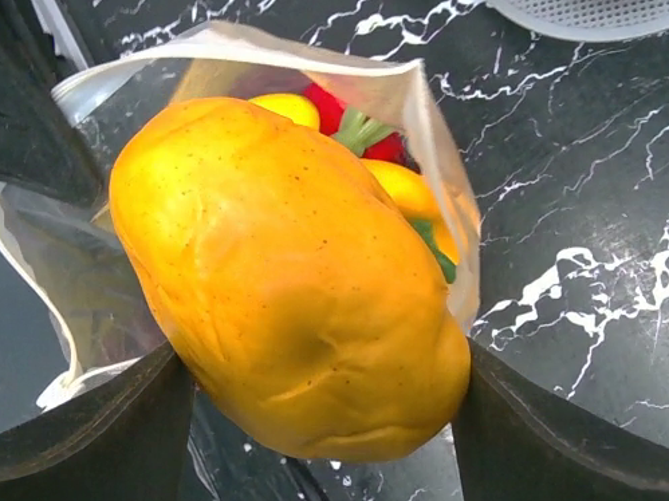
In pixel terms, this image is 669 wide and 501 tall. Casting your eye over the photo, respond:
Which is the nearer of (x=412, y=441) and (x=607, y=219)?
(x=412, y=441)

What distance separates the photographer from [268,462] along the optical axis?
41.3 centimetres

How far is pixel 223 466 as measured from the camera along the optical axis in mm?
424

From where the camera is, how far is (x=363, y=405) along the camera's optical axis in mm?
112

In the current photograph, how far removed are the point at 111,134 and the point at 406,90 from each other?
0.104 meters

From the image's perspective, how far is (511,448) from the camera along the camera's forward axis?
95 millimetres

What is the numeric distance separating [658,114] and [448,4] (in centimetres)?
15.3

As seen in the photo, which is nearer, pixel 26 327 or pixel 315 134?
pixel 315 134

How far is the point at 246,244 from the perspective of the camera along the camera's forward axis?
10.2 centimetres

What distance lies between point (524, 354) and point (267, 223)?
29.2 centimetres

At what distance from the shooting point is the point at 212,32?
0.585 ft

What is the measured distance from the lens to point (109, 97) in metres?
0.193

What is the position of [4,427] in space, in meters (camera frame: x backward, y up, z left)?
(-0.509, -0.159, 0.296)

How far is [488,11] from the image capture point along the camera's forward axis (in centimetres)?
38.9

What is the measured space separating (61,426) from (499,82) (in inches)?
14.04

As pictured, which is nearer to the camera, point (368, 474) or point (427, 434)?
point (427, 434)

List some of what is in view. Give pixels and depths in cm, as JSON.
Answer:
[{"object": "orange-yellow fruit", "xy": [290, 280], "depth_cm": 10.2}]

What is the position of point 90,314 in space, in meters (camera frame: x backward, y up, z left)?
(-0.229, -0.025, 0.097)
